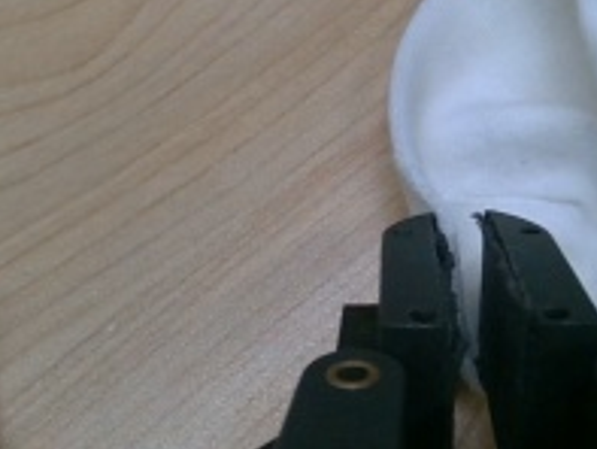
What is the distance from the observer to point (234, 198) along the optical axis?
12.2 cm

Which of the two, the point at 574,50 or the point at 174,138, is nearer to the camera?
the point at 574,50

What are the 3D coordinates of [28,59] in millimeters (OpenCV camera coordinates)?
(-52, -33, 138)

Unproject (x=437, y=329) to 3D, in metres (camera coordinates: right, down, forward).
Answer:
(0.015, 0.011, 0.070)

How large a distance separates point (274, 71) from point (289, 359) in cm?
5.7

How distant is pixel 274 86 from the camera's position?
131mm

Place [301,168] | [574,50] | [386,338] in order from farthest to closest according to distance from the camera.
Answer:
[301,168], [574,50], [386,338]

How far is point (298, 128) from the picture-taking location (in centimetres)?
12.6

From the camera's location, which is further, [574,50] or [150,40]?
[150,40]

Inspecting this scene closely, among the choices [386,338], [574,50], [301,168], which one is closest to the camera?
[386,338]

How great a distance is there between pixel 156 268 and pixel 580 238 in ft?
0.233

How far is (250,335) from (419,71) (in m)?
0.052

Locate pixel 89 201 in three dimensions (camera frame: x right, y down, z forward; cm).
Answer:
(-3.7, -0.4, 12.5)

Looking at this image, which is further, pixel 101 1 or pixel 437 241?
pixel 101 1

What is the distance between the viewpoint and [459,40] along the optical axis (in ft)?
0.355

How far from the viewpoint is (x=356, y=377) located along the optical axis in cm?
6.7

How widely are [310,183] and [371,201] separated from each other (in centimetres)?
1.2

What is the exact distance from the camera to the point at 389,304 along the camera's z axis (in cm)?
7.5

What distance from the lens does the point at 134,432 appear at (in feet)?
0.354

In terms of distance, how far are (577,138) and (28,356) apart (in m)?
0.096

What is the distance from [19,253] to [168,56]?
47 millimetres

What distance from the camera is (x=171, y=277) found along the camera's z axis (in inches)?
4.63

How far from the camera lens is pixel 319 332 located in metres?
0.111
